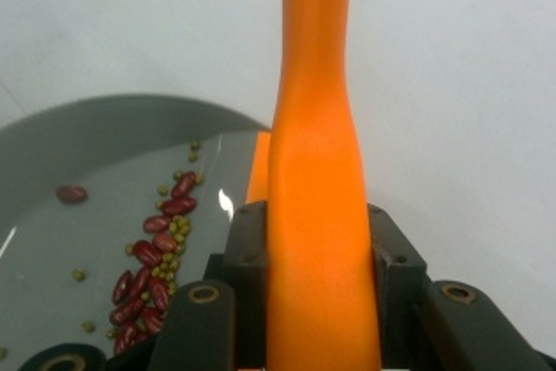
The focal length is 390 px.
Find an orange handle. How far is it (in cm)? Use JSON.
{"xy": [322, 331], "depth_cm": 7.5}
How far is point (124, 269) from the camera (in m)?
0.18
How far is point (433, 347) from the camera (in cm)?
7.0
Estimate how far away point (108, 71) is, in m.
0.24
